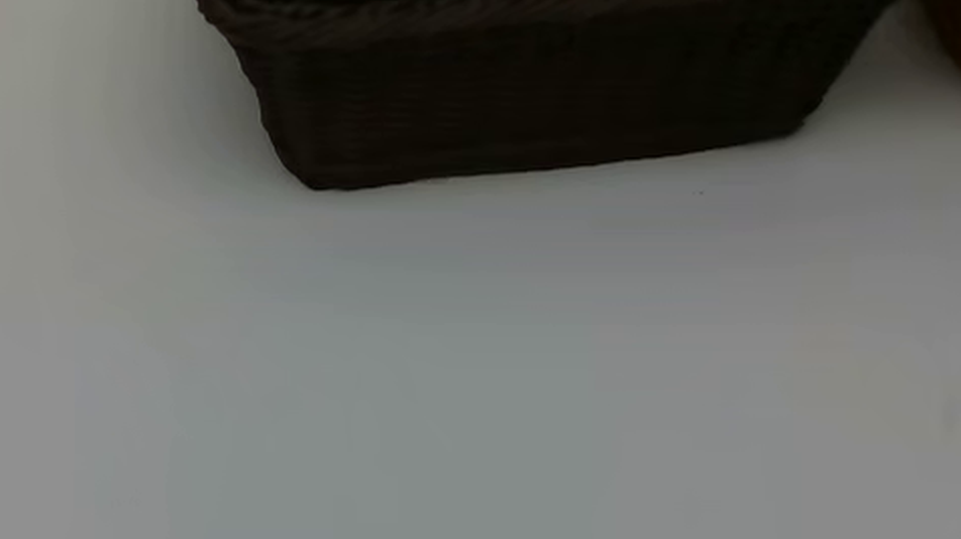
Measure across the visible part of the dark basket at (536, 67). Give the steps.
Real size ≈ 24.8 cm
Edges: (241, 61), (846, 61)
Apparent size = 846 − 241 = 605 px
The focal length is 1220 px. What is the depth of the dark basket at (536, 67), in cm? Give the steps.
Distance from the camera = focal length × real size ÷ apparent size = 1220 × 24.8 ÷ 605 = 50.0 cm
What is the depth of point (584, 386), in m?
0.469
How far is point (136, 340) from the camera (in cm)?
48.4
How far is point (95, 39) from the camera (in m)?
0.598
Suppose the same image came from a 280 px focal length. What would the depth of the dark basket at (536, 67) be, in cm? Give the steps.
Distance from the camera = focal length × real size ÷ apparent size = 280 × 24.8 ÷ 605 = 11.5 cm
